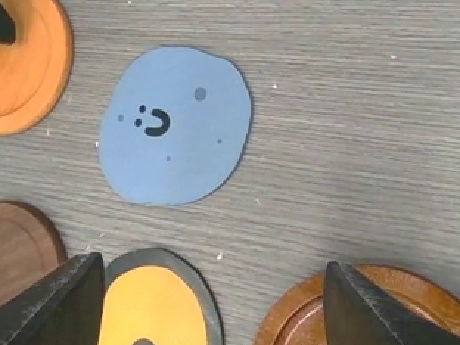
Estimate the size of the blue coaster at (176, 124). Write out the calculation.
Actual span ≈ 8.3 cm
Edge pixels: (147, 204), (203, 52)
Apparent span = √((203 - 147)² + (204 - 52)²) = 162 px
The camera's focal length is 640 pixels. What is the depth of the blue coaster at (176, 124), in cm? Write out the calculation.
Depth = focal length × actual span / apparent span = 640 × 8.3 / 162 = 32.8 cm
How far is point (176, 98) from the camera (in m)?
0.326
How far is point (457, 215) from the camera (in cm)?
26.8
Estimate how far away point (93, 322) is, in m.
0.143
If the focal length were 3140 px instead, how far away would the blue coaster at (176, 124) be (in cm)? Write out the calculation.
Depth = focal length × actual span / apparent span = 3140 × 8.3 / 162 = 160.9 cm
